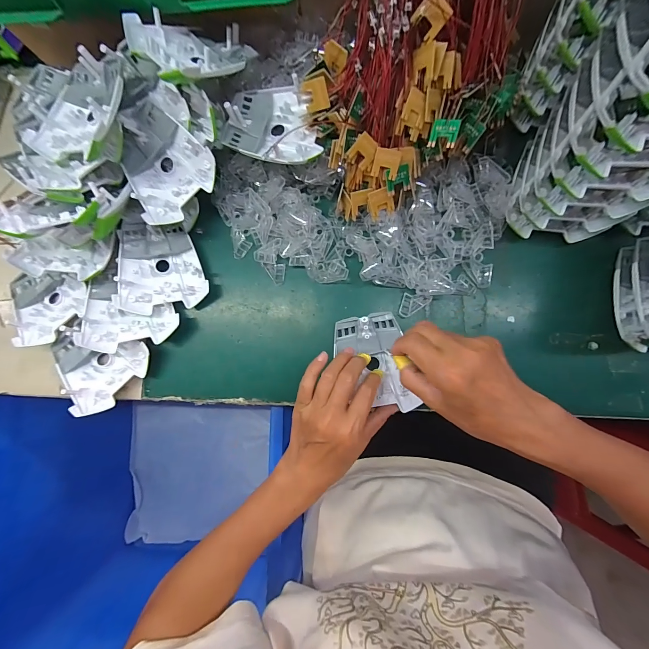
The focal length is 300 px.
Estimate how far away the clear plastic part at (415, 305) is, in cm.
34.5
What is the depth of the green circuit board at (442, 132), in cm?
28.6
